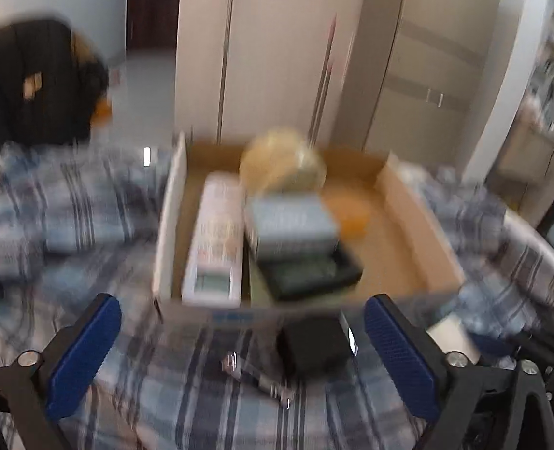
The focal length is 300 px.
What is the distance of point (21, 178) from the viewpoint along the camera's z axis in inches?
8.67

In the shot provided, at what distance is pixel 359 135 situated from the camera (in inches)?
53.24

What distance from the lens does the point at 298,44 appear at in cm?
136.1

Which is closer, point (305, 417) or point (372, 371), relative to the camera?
point (305, 417)

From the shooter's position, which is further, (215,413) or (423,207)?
(423,207)

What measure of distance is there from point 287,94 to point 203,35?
57.0 centimetres

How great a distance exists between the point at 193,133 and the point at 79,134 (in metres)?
0.69

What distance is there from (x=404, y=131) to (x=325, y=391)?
1.33m

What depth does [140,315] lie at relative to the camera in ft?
0.62

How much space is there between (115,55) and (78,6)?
1243 millimetres

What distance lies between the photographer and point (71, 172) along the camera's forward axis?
0.757ft

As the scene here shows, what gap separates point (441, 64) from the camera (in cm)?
101.8

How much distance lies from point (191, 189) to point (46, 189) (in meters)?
0.15

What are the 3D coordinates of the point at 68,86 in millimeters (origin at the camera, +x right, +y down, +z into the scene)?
(-866, -585, 921)

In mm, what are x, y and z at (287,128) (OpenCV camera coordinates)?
(67, -567, 1696)

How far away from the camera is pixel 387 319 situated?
0.305 feet

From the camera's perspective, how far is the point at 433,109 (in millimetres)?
1175

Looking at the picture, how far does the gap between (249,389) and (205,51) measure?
1579mm

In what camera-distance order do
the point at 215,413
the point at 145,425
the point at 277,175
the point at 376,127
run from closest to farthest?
1. the point at 145,425
2. the point at 215,413
3. the point at 277,175
4. the point at 376,127

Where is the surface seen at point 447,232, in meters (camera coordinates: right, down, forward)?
(0.208, 0.011, 0.317)

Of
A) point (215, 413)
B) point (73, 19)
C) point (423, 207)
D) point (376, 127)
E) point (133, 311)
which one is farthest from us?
point (73, 19)

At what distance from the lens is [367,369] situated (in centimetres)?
19.2

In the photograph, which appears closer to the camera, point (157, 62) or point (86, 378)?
point (86, 378)
